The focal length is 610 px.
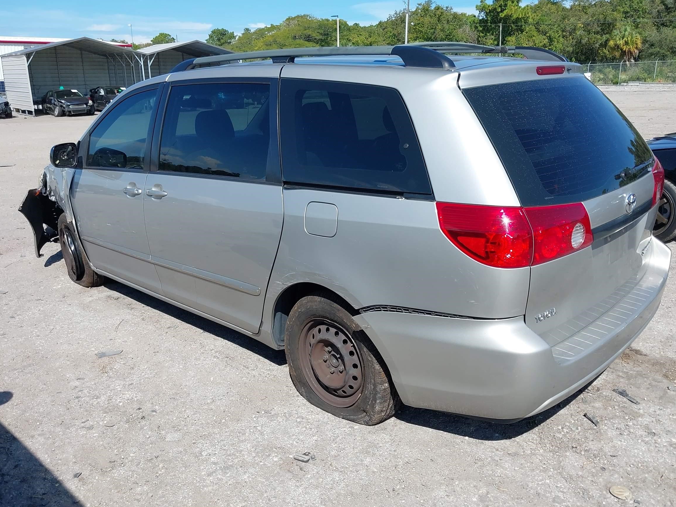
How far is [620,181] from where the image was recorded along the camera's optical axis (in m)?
3.01

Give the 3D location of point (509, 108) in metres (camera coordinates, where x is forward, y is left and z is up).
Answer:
(2.75, -0.78, 0.66)

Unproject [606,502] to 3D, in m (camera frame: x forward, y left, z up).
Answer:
(2.68, -1.18, -1.09)

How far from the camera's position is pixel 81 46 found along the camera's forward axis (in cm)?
4008

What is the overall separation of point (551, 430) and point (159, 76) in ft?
11.5

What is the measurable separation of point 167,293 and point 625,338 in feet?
9.83

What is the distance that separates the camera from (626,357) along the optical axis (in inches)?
155

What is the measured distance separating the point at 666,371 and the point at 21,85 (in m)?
41.4

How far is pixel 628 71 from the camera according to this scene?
4776 centimetres

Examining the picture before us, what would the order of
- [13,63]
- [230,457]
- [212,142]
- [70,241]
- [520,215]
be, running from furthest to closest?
[13,63] > [70,241] > [212,142] > [230,457] > [520,215]

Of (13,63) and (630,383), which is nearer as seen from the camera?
(630,383)

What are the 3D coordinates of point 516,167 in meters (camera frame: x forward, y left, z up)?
(2.57, -0.76, 0.37)

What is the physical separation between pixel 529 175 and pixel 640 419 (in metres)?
1.62

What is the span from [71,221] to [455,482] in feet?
13.3

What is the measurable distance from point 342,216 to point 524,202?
0.86m

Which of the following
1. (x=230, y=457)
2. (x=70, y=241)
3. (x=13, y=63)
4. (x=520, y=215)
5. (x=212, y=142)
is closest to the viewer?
(x=520, y=215)

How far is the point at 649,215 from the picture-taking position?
3427 mm

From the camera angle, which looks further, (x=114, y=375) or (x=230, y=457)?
(x=114, y=375)

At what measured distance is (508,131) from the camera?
2657mm

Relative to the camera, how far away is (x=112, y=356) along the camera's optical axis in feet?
14.1

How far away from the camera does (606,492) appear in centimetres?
274

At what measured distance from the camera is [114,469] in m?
3.05

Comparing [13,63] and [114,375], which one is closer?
[114,375]
